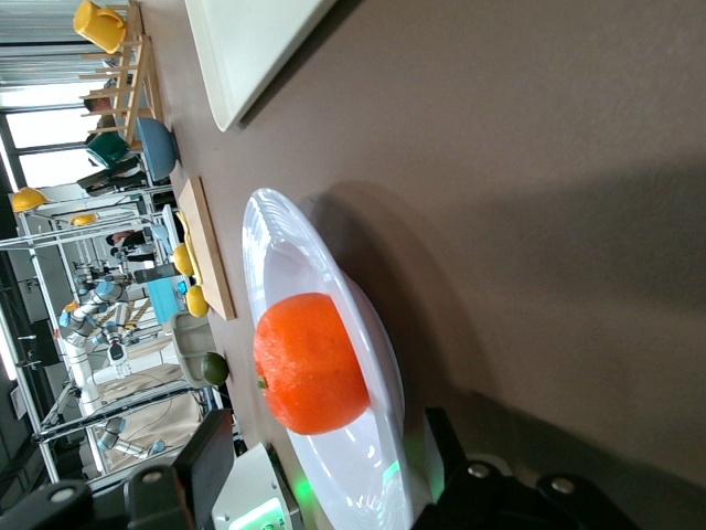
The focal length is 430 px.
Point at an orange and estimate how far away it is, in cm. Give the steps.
Pixel: (312, 383)
Endpoints: (284, 299), (328, 431)
Apparent size = √((328 − 284)² + (431 − 299)²) = 139 px
Real size ≈ 6.9 cm
Distance from the camera = focal length × real size / apparent size = 430 × 6.9 / 139 = 21.3 cm
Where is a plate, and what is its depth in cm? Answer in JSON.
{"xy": [354, 464], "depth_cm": 26.5}
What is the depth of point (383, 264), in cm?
20.4
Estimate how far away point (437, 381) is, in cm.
18.6
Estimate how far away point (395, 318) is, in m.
0.205
